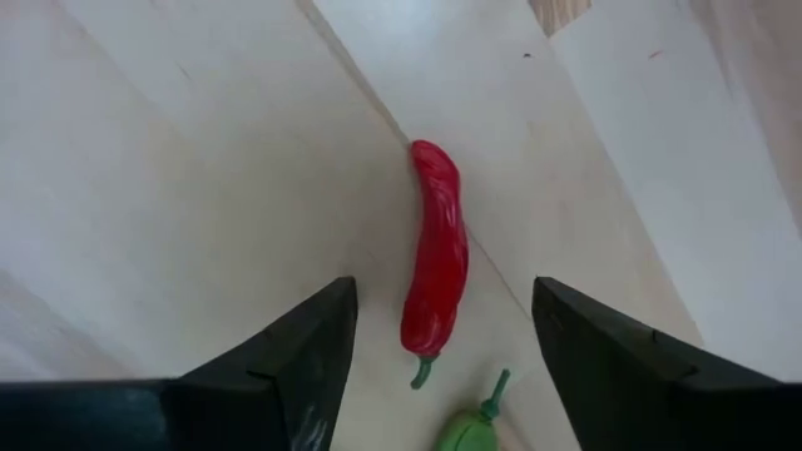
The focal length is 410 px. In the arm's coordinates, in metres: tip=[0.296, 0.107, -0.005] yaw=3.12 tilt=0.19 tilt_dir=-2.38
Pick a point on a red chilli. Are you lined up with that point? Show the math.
Red chilli: at (441, 262)
Spot straight below the gripper: (446, 297)
Offset right in the picture: about -0.003 m
Offset up in the picture: about 0.012 m
Picture right, in the arm's axes = (cos(yaw), sin(yaw)) = (cos(3.12), sin(3.12)) = (-1.000, 0.022)
Picture up, in the arm's axes = (-sin(yaw), cos(yaw)) = (-0.022, -1.000)
Move = offset right * picture right + offset up * picture up = -0.003 * (-1.000, 0.022) + 0.012 * (-0.022, -1.000) = (0.003, -0.012) m
Goal = tip + move = (0.296, 0.107) + (0.003, -0.012) = (0.299, 0.095) m
Length of the move = sqrt(0.003^2 + (-0.012)^2) = 0.012 m
Lined up (within 0.02 m)? 0.012 < 0.02, so yes
